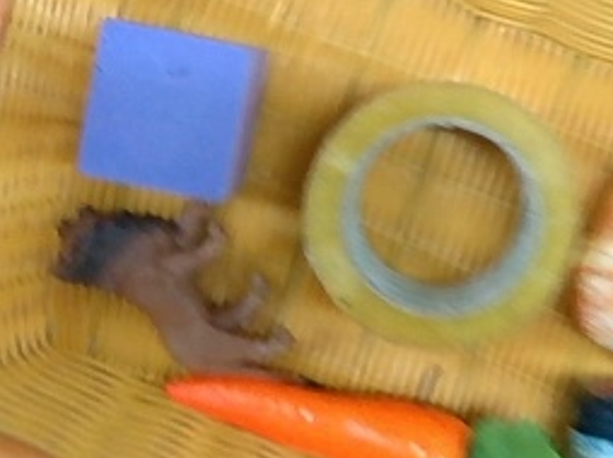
### check: width of the tape < 28 centimetres? Answer yes or no.
Yes

### Camera-to-purple block range? I need it in centimetres.
I'd say 36.1 centimetres.

### Find the depth of the tape. I need it in centimetres.
39.0 centimetres or so.

